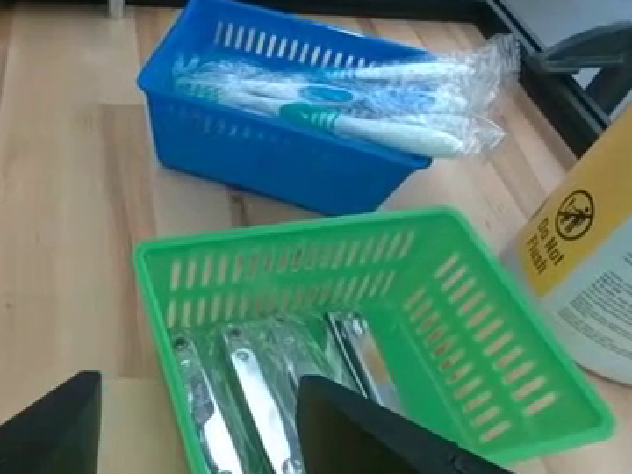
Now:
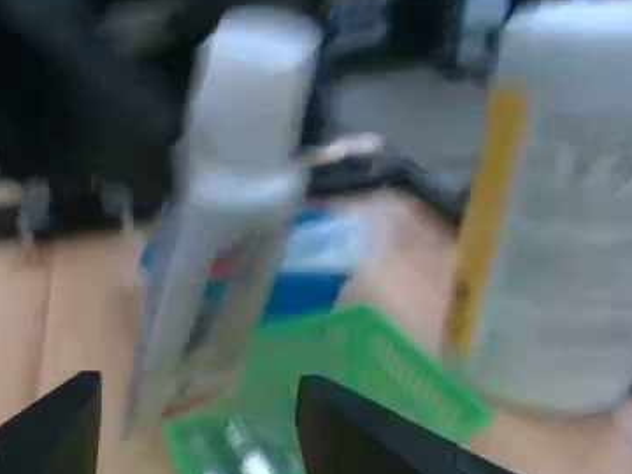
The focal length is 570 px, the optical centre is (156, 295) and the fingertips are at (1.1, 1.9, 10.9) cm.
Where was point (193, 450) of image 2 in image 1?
[185, 371]
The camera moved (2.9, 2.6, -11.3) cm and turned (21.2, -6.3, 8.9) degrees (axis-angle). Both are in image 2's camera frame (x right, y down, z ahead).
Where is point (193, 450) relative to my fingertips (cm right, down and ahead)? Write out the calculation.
In image 1: (185, 371)
Lens distortion: small
Corrected for the turn = (185, 371) rotated by (-21.2, 6.3, -8.9) degrees = (288, 598)
Parallax in y = 598 − 450 = 148 px
Pixels from centre = 598 − 295 = 303 px
Depth = (focal length × move down − pixels from centre × move ahead) ÷ parallax = (570 × 2.6 − 303 × (-11.3)) ÷ 148 = (1482 − (-3423.9)) ÷ 148 = 4905.9 ÷ 148 = 33.1 cm
Right of the camera = (x − centre x) × depth ÷ focal length = (193 − 156) × 33.1 ÷ 570 = 2.1 cm
Down from the camera = (y − centre y) × depth ÷ focal length = (450 − 295) × 33.1 ÷ 570 = 9.0 cm
Offset = (right, down, depth) − fingertips = (2.1, 9.0, 33.1) − (1.1, 1.9, 10.9) = (1.0, 7.1, 22.2) cm
If I closed now, would that point be between the fingertips? no
